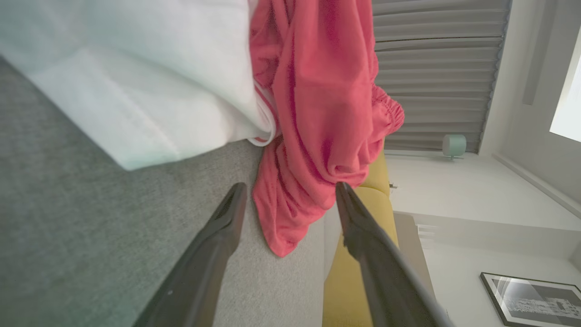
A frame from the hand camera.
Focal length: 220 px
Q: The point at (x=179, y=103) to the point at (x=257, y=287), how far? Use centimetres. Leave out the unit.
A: 15.7
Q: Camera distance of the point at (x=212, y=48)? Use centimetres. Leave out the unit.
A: 7.6
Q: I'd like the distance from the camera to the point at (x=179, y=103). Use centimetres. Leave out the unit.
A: 8.0
